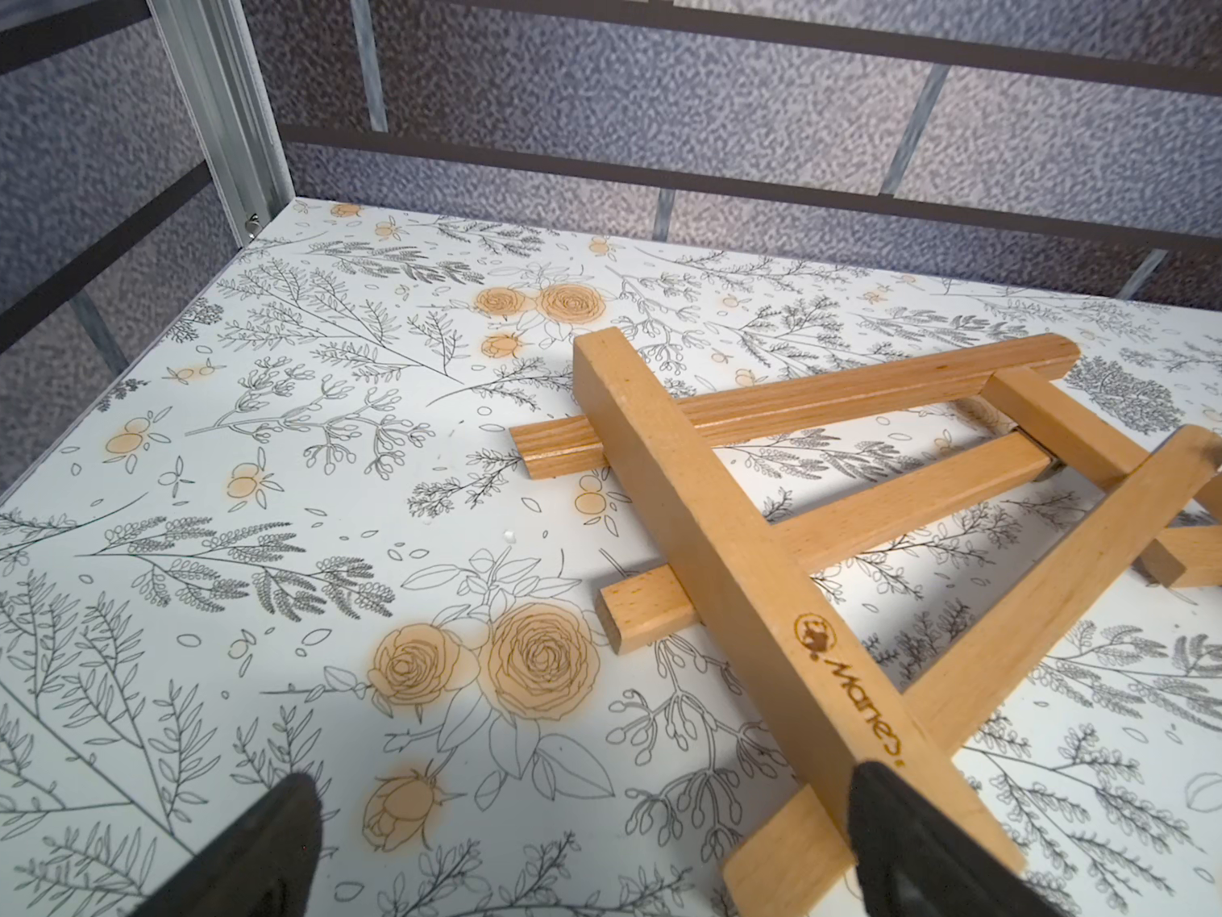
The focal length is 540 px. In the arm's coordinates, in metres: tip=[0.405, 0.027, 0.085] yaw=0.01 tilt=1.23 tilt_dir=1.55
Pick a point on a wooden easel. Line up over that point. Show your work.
Wooden easel: at (732, 579)
Where the gripper would land: (557, 873)
Error right in the image: about 0.047 m
Error up in the image: about 0.059 m
Image right, in the arm's axes = (cos(yaw), sin(yaw)) = (cos(0.01), sin(0.01)) = (1.000, 0.010)
Image up, in the arm's axes = (-sin(yaw), cos(yaw)) = (-0.010, 1.000)
Move = error right * image right + error up * image up = 0.047 * (1.000, 0.010) + 0.059 * (-0.010, 1.000) = (0.046, 0.059) m
Goal = tip + move = (0.405, 0.027) + (0.046, 0.059) = (0.451, 0.086) m
Distance to move = sqrt(0.046^2 + 0.059^2) = 0.075 m
Lined up already (within 0.02 m)? 0.075 >= 0.02, so no
